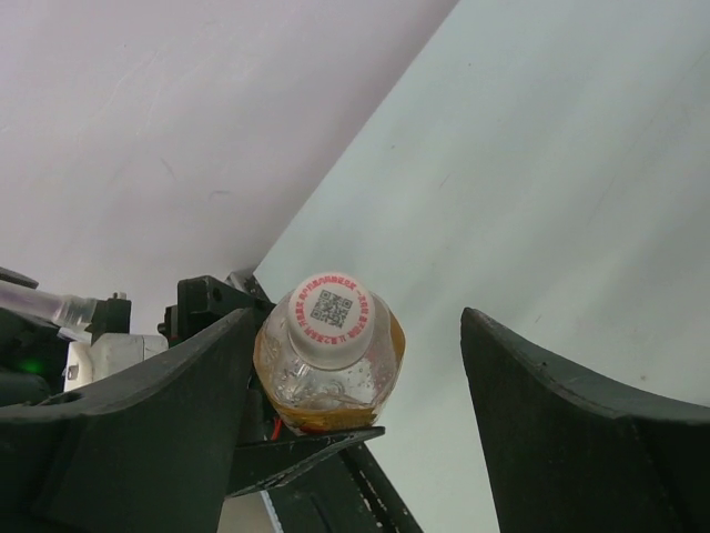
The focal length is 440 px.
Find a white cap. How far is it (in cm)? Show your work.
Location: (331, 308)
Edges: (330, 273), (330, 369)
Size in the image = 369 - 273 = 96 px
Physical size ~ 3.6 cm
Depth = focal length * physical size / size in the image = 440 * 3.6 / 96 = 16.5 cm
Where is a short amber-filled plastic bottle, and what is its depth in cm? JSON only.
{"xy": [328, 350], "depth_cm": 15.9}
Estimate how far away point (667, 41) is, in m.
0.474
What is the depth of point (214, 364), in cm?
11.0
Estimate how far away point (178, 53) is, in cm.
62.7
